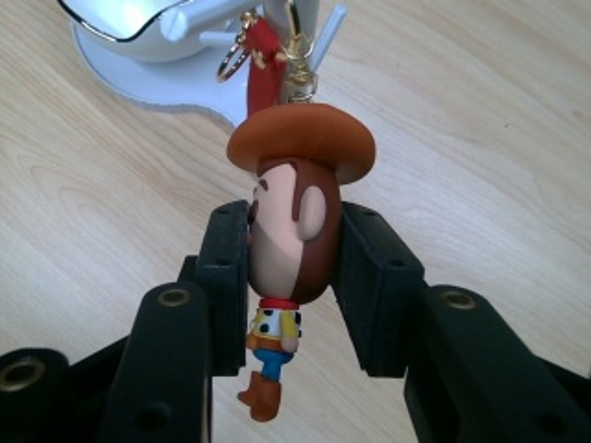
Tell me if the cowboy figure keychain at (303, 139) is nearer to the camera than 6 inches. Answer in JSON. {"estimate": true}
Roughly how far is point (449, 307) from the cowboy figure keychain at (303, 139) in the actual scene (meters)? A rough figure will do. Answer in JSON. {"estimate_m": 0.05}
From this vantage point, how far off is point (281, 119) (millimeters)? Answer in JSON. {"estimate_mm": 92}
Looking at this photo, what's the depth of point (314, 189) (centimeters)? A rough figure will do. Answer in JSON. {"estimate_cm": 9}
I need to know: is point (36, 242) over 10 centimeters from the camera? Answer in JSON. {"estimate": true}
